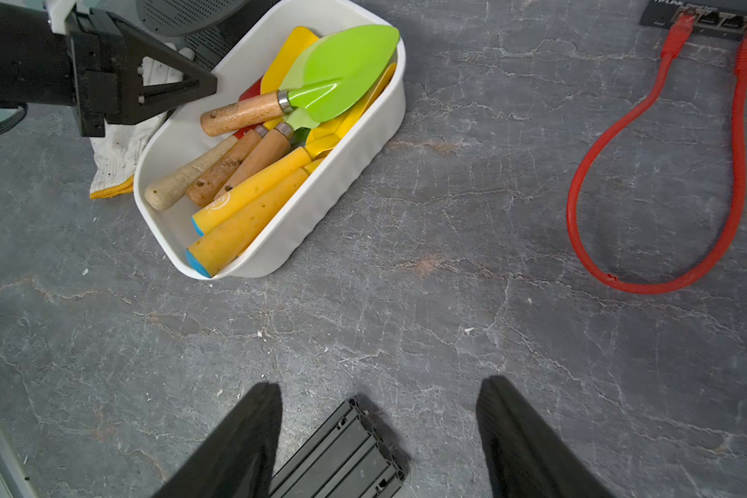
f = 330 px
Is it true that advancing the gripper 10 cm would make its fingertips undershoot the shovel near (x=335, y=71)? Format: JSON
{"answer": true}
what's the camera-frame offset from the shovel near (x=335, y=71) to the white storage box near (x=319, y=10) (left/right, up/down, forward/back)? (Unit: cm) Round it. Positive means right and down and forward. Format: JSON
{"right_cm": -2, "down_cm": -7, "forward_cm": 4}
Would the black aluminium extrusion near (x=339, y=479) be too far away for the gripper fingertips to reach if they can move at most 7 cm in a straight line? Format: JSON
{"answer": true}
